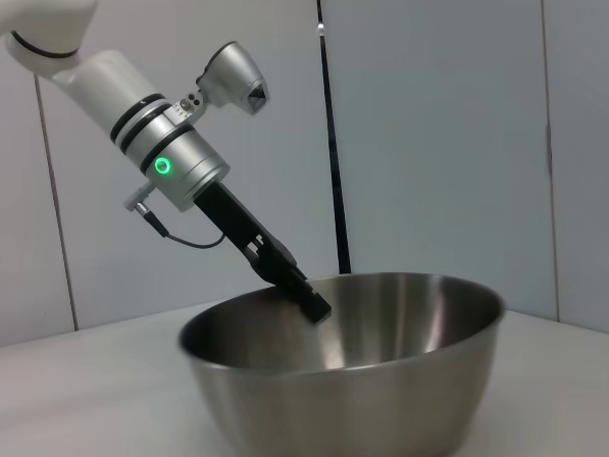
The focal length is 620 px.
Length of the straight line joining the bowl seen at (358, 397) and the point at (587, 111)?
About 388 millimeters.

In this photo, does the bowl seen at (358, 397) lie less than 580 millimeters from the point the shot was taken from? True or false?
True.

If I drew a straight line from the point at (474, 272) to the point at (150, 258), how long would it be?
About 437 millimeters.

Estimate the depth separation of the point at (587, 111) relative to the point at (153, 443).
About 106 millimeters.

